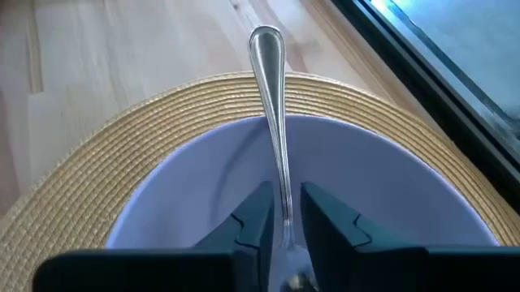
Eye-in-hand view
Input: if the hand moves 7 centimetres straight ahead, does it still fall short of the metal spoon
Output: No
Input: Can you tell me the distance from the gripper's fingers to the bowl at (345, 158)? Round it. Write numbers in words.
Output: Four centimetres
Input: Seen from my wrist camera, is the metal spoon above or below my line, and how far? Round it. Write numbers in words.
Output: Up: five centimetres
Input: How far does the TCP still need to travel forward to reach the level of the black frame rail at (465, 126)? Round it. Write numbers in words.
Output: Eleven centimetres
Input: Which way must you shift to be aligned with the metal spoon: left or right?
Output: Left
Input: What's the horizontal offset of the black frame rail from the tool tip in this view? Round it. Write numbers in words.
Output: Right: sixteen centimetres
